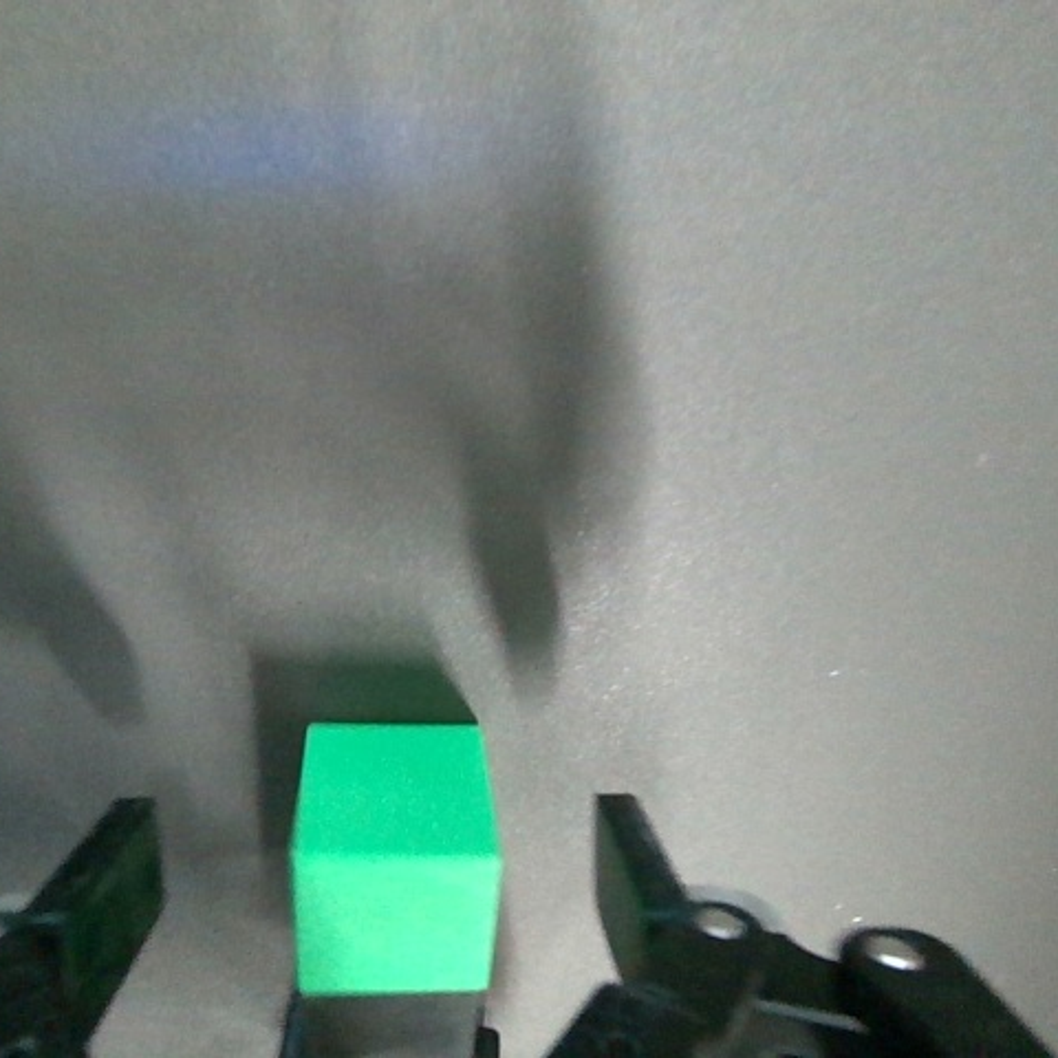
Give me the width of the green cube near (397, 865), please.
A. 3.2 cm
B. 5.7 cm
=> A
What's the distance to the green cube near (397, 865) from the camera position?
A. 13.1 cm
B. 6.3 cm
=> A
